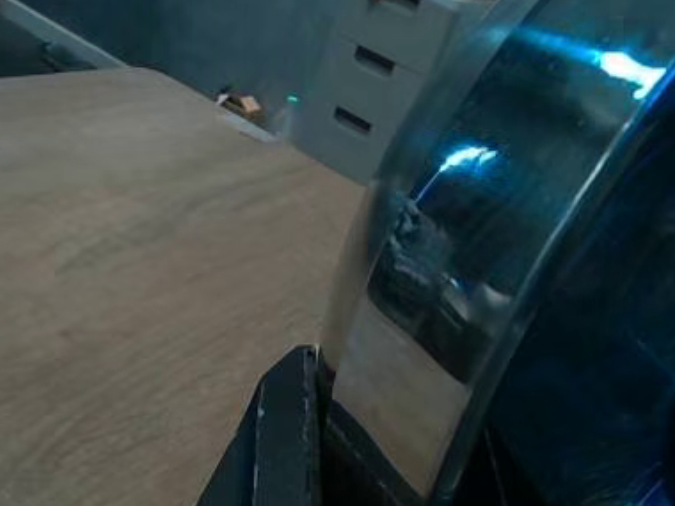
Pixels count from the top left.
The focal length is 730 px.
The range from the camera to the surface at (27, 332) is 33.9cm.
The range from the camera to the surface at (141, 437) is 31.0cm.
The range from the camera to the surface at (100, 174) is 49.6cm.
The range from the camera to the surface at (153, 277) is 41.4cm.
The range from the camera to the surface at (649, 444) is 14.9cm.
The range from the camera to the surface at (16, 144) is 49.2cm.
